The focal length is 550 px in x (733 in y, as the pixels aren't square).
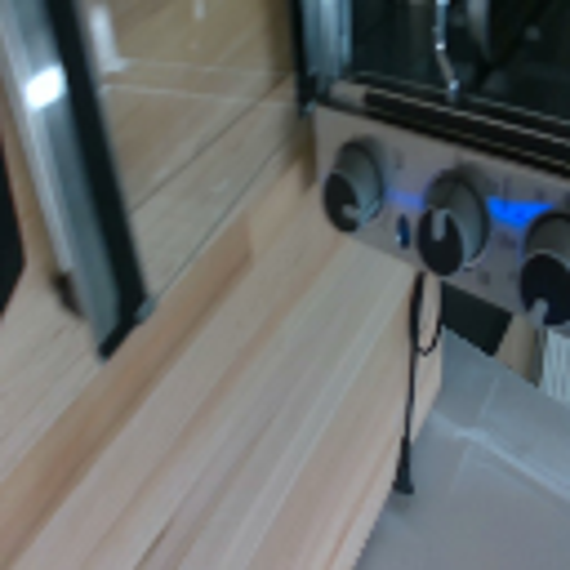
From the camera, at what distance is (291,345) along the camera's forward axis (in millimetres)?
421

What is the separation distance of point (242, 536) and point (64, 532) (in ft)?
0.537

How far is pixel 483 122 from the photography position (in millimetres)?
298

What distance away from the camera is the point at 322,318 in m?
0.450

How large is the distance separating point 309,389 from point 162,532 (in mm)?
155

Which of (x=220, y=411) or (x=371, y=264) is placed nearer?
(x=220, y=411)

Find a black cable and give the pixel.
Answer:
(411, 380)

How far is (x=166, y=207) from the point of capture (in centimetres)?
29.8

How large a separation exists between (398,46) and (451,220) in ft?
0.349

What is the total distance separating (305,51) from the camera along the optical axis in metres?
0.337

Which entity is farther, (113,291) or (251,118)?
(251,118)

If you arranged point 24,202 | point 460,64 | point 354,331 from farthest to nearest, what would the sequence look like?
point 354,331
point 460,64
point 24,202

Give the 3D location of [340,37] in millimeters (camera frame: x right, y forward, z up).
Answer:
(34, 344, 115)

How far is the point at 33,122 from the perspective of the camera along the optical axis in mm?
204

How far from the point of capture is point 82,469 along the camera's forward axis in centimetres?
28.6

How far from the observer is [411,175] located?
0.323 m

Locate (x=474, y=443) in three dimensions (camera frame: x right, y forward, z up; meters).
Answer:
(0.236, 0.694, -0.150)

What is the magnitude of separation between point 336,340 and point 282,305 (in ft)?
0.298
